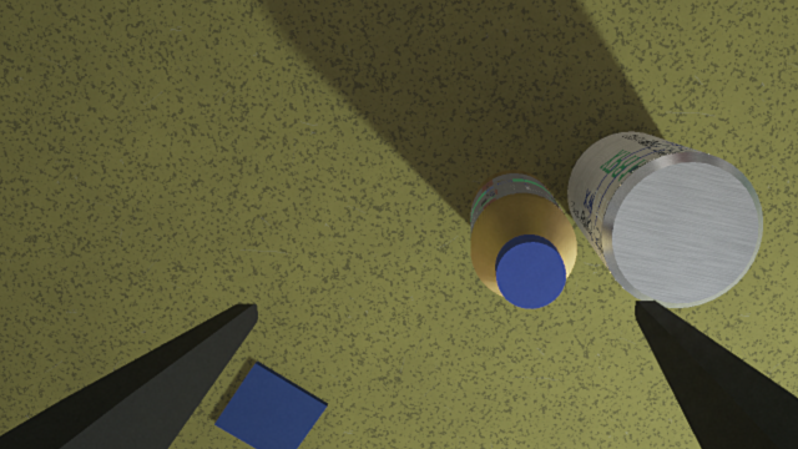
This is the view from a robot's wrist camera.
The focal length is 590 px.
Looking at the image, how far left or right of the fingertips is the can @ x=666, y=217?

Right 9 cm

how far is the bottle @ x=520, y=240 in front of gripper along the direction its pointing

9 cm

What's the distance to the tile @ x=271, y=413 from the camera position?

41 cm

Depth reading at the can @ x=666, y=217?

27 cm

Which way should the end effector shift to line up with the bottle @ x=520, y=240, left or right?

Right

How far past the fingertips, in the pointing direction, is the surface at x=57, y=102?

21 cm

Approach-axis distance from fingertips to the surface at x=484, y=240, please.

11 cm

